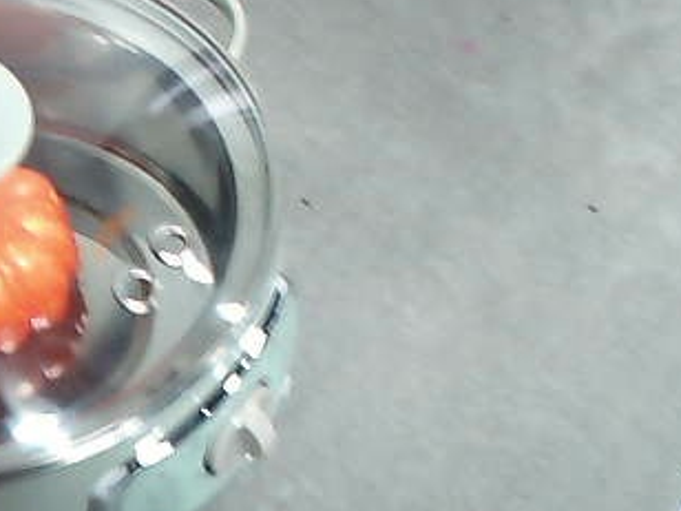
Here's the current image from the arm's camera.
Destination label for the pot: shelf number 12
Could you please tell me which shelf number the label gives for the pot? The label gives shelf number 12.
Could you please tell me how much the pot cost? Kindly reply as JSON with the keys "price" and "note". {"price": null, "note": "The price can't be told from the photo."}
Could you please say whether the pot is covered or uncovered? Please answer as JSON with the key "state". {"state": "covered"}
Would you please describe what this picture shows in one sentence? A pale green pot with a clear lid and a reddish-orange, lumpy item inside stands on a mottled grey surface.
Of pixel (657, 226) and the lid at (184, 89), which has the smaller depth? the lid at (184, 89)
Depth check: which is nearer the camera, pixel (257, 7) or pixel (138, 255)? pixel (138, 255)
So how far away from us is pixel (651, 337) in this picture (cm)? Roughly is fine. 53 cm
